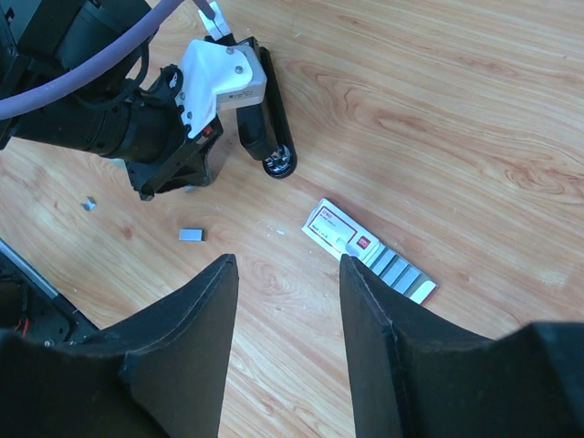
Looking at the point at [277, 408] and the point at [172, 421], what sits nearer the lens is the point at [172, 421].
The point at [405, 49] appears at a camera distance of 38.7 centimeters.
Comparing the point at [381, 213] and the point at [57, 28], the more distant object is the point at [381, 213].
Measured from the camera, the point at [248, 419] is 38.6 centimeters away.
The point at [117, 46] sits 21.4 centimeters from the camera.
